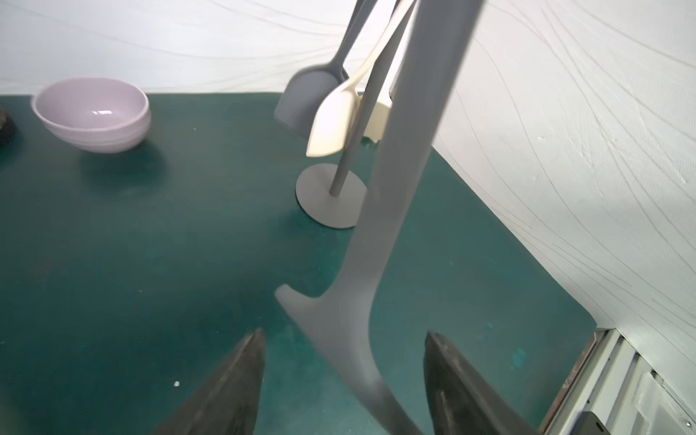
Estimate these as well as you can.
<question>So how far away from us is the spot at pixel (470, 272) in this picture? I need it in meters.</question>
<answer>0.436 meters</answer>
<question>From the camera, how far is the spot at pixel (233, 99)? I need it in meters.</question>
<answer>0.518 meters</answer>
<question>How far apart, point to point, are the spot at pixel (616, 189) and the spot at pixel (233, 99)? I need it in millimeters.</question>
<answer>732 millimeters</answer>
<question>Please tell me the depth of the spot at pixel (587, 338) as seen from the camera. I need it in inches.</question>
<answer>16.8 inches</answer>
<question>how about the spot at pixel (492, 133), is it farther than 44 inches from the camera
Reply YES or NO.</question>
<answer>NO</answer>
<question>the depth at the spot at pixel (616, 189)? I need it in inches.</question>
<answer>16.4 inches</answer>
